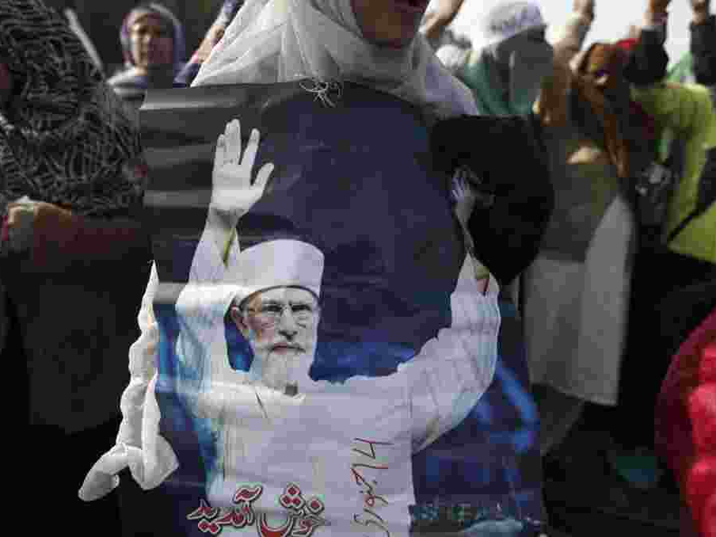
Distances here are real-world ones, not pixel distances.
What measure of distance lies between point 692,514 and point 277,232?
0.83 metres

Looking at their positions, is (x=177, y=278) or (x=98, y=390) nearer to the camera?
(x=177, y=278)

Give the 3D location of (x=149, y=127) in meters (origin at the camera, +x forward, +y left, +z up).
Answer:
(1.23, 0.38, 0.26)

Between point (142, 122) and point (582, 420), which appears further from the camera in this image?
point (582, 420)

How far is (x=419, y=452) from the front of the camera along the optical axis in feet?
3.60

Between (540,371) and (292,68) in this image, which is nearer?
(292,68)

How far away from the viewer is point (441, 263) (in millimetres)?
1154

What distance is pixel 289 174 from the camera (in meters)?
1.15

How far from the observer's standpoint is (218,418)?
112 cm

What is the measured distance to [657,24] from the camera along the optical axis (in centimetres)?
284

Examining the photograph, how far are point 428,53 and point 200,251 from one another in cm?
60

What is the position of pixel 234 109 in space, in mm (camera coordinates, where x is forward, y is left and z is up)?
(1195, 220, 284)

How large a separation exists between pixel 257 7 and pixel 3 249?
88 centimetres

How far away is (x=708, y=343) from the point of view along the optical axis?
47.3 inches

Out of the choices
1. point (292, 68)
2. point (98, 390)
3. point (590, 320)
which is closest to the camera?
point (292, 68)

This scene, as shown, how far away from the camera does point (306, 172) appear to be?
1.14 m

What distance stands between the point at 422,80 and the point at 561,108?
69.1 inches

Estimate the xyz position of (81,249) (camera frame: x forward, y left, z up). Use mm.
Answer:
(1743, 722, 51)

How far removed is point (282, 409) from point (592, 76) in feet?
7.83

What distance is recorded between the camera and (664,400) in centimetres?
122

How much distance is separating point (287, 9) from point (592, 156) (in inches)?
74.1

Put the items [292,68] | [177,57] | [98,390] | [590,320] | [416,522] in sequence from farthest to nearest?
[177,57]
[590,320]
[98,390]
[292,68]
[416,522]

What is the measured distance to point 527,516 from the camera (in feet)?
3.60
